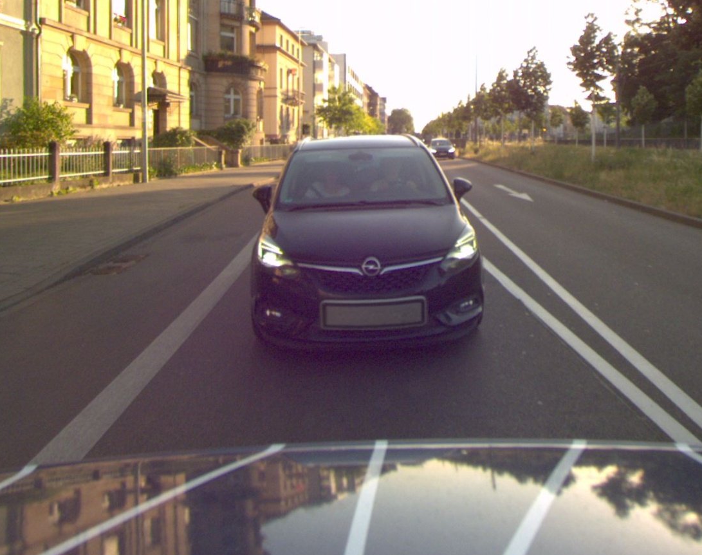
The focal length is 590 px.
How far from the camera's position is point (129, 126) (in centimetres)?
2588

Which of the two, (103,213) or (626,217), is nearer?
(626,217)

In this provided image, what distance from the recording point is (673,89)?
64.6 metres

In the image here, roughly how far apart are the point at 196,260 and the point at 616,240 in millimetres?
6408

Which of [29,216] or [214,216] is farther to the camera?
[214,216]

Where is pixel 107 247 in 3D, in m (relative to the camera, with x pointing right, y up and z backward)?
(-3.73, 0.52, -9.37)

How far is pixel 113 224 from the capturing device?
11.4 metres

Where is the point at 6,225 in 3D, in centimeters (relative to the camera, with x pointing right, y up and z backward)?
(-629, 104, -1114)

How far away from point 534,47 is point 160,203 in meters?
23.5

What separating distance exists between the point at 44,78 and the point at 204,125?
50.2ft

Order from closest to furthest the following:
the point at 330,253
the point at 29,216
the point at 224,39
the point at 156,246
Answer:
the point at 330,253 < the point at 156,246 < the point at 29,216 < the point at 224,39

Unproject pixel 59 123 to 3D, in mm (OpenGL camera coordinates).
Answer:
(-9412, 5040, -18883)

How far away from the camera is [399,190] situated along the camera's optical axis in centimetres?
634

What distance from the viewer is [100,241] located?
9820 millimetres

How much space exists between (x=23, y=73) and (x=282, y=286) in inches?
743

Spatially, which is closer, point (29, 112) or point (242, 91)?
point (29, 112)

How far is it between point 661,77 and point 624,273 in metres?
71.3

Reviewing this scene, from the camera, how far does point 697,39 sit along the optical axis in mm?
11531

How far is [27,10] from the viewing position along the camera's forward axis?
18200mm

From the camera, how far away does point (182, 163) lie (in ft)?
79.1

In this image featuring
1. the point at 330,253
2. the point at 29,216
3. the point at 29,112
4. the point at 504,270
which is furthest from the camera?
the point at 29,112

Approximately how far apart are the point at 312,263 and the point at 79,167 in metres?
14.4

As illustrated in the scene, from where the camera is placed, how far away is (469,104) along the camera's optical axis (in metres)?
58.6
